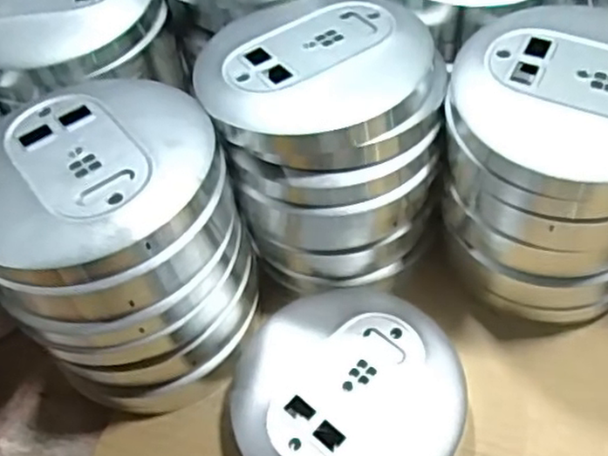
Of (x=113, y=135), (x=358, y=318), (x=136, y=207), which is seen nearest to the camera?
(x=136, y=207)

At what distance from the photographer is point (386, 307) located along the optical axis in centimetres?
42.1

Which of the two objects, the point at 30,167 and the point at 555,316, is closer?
the point at 30,167

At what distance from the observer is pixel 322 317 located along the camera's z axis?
16.50 inches

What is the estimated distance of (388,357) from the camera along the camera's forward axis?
1.296 feet

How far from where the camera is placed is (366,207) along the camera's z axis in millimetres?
402

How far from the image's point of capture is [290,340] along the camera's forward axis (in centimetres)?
40.9

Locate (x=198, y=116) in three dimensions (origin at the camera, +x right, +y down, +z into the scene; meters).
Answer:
(-0.056, -0.060, 0.368)

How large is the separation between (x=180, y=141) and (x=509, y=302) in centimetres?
23.4

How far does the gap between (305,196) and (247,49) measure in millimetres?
91

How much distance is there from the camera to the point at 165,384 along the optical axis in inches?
16.49

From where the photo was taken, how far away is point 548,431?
15.58 inches

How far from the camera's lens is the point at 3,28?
1.395 feet

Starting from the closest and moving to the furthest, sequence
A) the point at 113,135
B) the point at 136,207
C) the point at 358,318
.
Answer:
1. the point at 136,207
2. the point at 113,135
3. the point at 358,318

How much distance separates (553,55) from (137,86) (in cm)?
23.4

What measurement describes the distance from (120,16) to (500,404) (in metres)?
0.338

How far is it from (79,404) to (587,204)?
13.15 inches

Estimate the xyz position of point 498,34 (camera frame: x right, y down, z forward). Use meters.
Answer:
(0.110, -0.109, 0.374)

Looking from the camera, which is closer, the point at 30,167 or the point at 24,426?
the point at 30,167

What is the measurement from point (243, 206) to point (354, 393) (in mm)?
132

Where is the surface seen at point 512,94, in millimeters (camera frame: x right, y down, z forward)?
(110, -70, 348)

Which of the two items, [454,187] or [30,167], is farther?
[454,187]

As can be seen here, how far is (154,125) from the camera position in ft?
1.185
